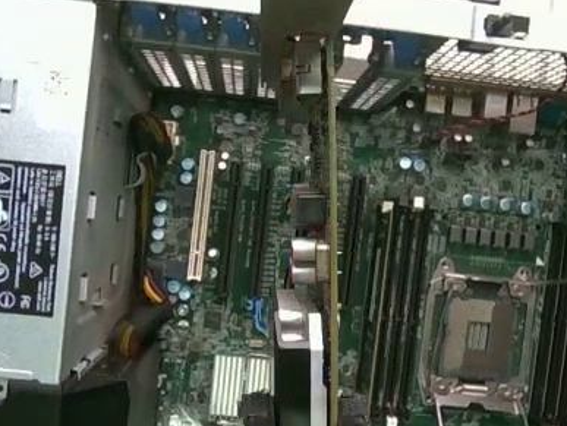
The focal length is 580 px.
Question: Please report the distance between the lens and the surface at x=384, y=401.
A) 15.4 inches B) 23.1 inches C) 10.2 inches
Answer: A

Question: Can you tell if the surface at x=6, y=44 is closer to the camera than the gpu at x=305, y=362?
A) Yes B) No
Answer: B

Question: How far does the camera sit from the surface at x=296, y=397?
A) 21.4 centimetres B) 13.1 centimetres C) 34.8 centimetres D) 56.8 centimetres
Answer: B

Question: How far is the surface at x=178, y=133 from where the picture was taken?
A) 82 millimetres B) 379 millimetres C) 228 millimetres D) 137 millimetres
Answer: B

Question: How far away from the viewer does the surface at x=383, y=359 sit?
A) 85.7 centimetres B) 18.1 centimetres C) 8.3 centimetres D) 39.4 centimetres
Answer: D

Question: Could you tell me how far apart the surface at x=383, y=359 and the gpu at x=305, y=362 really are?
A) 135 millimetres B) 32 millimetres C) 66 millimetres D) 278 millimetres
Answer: D

